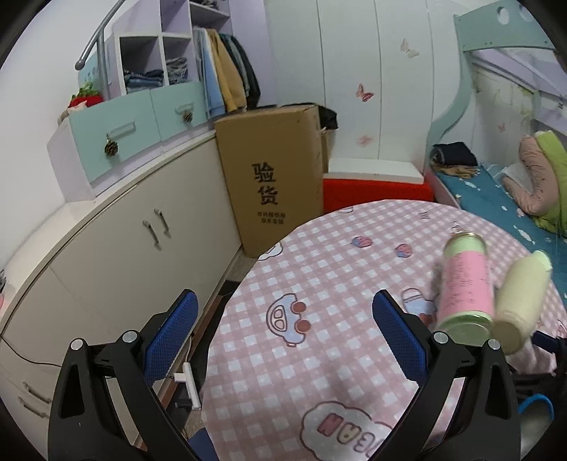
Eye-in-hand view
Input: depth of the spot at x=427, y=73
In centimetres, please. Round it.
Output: 95 centimetres
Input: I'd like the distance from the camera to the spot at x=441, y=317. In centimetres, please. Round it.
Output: 15 centimetres
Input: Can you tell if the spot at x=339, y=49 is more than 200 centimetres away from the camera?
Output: no
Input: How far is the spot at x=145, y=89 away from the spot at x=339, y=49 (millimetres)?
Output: 1207 millimetres
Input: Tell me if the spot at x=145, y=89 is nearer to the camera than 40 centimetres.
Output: no
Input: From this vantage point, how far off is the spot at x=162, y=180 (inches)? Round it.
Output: 27 inches
